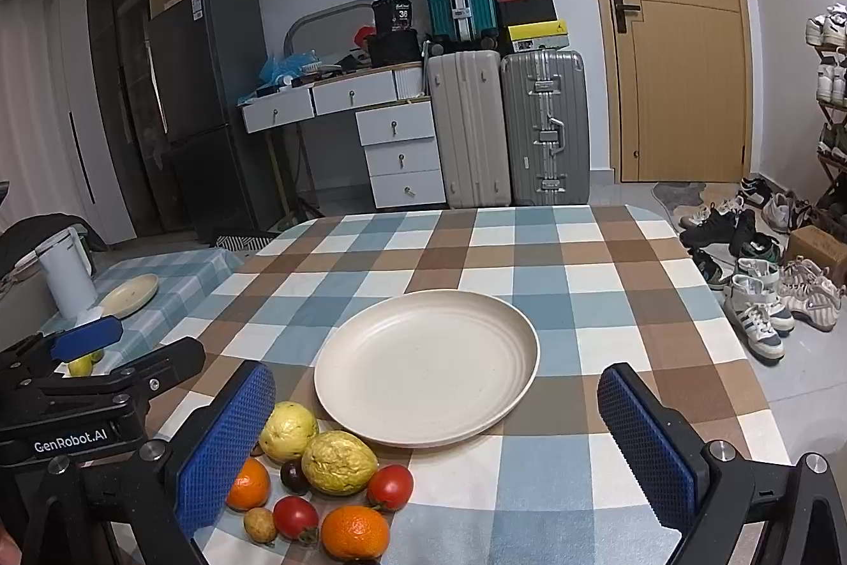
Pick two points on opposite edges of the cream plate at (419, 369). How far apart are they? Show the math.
True size ~ 19.6 cm
Edge pixels: (316, 391), (539, 346)
Size in the image = sqrt((539 - 316)**2 + (391 - 346)**2) = 227 px
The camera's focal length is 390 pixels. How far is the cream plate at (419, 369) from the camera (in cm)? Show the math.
Distance = focal length * true size / size in the image = 390 * 19.6 / 227 = 33.7 cm
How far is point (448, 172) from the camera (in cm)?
174.1
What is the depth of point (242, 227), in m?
2.08
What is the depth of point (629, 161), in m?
2.03
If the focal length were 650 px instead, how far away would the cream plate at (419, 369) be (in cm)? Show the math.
Distance = focal length * true size / size in the image = 650 * 19.6 / 227 = 56.1 cm
